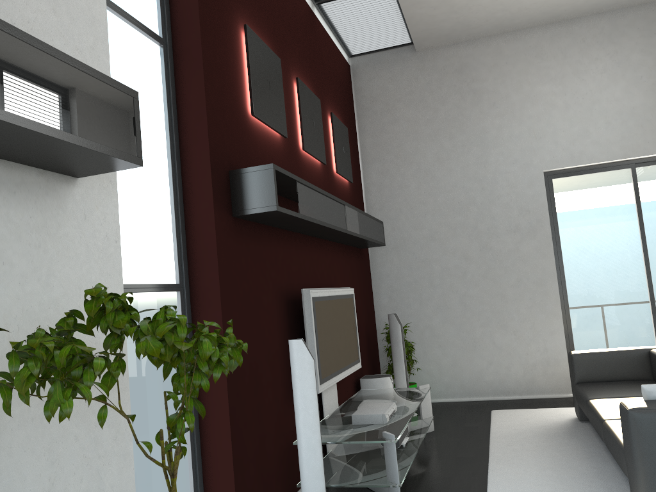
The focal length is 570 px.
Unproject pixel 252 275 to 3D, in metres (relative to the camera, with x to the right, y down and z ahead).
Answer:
(-0.51, 0.20, 3.81)

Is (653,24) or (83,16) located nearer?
(83,16)

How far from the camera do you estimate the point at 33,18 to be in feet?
7.08

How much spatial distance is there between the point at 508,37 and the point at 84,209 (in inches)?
248

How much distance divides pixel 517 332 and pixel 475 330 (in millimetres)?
495

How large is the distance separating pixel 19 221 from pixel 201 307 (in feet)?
4.92

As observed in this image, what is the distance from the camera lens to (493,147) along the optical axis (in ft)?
23.2

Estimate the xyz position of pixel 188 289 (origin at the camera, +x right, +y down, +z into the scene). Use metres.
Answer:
(-0.83, 0.26, 3.40)

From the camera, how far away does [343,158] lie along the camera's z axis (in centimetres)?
645

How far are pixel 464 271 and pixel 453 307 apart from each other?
1.55ft

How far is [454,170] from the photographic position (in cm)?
720

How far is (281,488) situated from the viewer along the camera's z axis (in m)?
3.87

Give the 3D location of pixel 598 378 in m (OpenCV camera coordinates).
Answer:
(2.57, 1.25, 5.38)

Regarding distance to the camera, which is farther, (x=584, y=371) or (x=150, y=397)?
(x=584, y=371)

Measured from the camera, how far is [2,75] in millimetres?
1600

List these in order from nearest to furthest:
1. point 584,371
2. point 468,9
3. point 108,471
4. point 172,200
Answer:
point 108,471 → point 172,200 → point 584,371 → point 468,9

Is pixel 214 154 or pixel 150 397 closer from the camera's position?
pixel 150 397

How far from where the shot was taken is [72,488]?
2.07m

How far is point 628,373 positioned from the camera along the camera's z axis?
5.31 meters

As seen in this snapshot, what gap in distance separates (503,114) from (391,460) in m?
4.80

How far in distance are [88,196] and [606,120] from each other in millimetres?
6262

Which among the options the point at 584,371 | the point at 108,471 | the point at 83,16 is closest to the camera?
the point at 108,471

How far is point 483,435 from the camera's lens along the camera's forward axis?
17.4 feet
